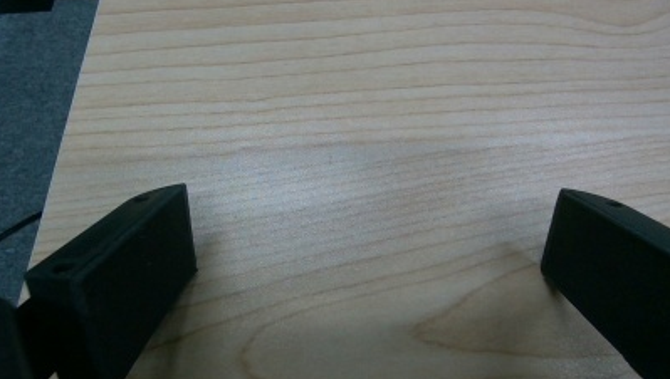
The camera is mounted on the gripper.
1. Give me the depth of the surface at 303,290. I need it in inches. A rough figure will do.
4
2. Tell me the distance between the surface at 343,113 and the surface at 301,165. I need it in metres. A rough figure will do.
0.02
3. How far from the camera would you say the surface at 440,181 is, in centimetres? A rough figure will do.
11
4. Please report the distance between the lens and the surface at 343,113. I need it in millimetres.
118
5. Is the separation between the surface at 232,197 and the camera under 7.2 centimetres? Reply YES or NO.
NO
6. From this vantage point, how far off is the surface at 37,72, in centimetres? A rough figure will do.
103
